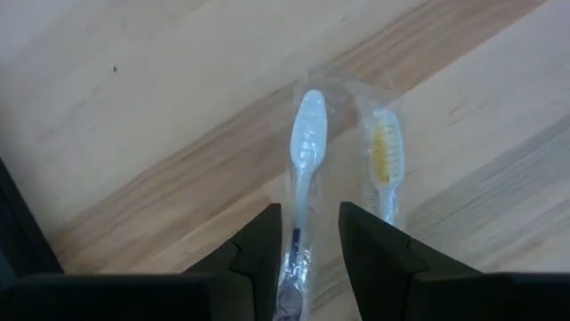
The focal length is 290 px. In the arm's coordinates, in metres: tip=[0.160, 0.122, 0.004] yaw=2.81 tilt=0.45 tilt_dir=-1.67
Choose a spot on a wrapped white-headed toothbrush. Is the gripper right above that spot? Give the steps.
Wrapped white-headed toothbrush: at (307, 144)
Going straight down, the gripper lands at: (314, 209)
Offset right in the image: about -0.002 m
Offset up in the image: about 0.029 m
Image right, in the arm's axes = (cos(yaw), sin(yaw)) = (cos(2.81), sin(2.81)) = (-0.946, 0.326)
Image up, in the arm's axes = (-sin(yaw), cos(yaw)) = (-0.326, -0.946)
Move = offset right * image right + offset up * image up = -0.002 * (-0.946, 0.326) + 0.029 * (-0.326, -0.946) = (-0.008, -0.028) m
Goal = tip + move = (0.160, 0.122) + (-0.008, -0.028) = (0.152, 0.094) m
Distance to move = sqrt((-0.008)^2 + (-0.028)^2) = 0.029 m
Lined up (within 0.02 m)? 0.029 >= 0.02, so no
